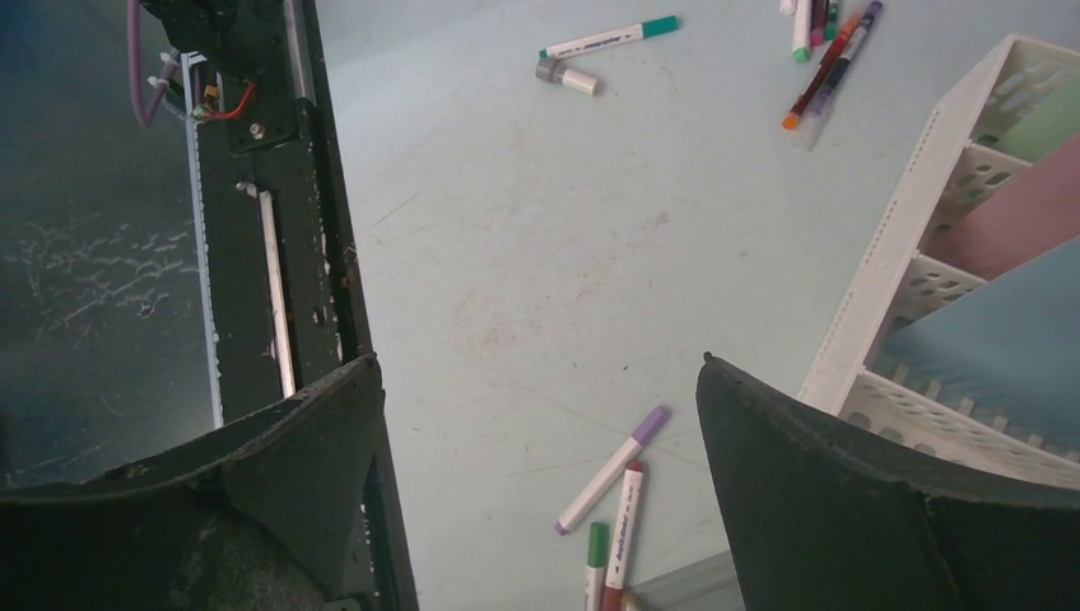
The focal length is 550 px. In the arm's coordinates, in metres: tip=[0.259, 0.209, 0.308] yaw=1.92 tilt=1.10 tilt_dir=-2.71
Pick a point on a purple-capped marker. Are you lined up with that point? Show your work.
Purple-capped marker: pixel (657, 416)
Where the gripper would land if lowered straight down: (597, 399)
Gap right in the image ~ 0.046 m
Gap up in the image ~ -0.014 m
Image right, in the arm's axes = (cos(yaw), sin(yaw)) = (cos(1.92), sin(1.92)) = (-0.342, 0.940)
Image up, in the arm's axes = (-sin(yaw), cos(yaw)) = (-0.940, -0.342)
Move = gap right * image right + gap up * image up = 0.046 * (-0.342, 0.940) + (-0.014) * (-0.940, -0.342) = (-0.003, 0.048) m
Target = tip + move = (0.259, 0.209) + (-0.003, 0.048) = (0.256, 0.257) m
Length of the move = sqrt((-0.003)**2 + 0.048**2) = 0.048 m
Lined up (within 0.02 m)? 0.048 >= 0.02, so no
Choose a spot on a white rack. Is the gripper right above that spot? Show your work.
White rack: pixel (983, 168)
Where the gripper would land if lowered straight down: (597, 399)
Gap right in the image ~ 0.256 m
Gap up in the image ~ 0.143 m
Image right, in the arm's axes = (cos(yaw), sin(yaw)) = (cos(1.92), sin(1.92)) = (-0.342, 0.940)
Image up, in the arm's axes = (-sin(yaw), cos(yaw)) = (-0.940, -0.342)
Move = gap right * image right + gap up * image up = 0.256 * (-0.342, 0.940) + 0.143 * (-0.940, -0.342) = (-0.222, 0.192) m
Target = tip + move = (0.259, 0.209) + (-0.222, 0.192) = (0.037, 0.401) m
Length of the move = sqrt((-0.222)**2 + 0.192**2) = 0.294 m
Lined up (within 0.02 m)? 0.294 >= 0.02, so no
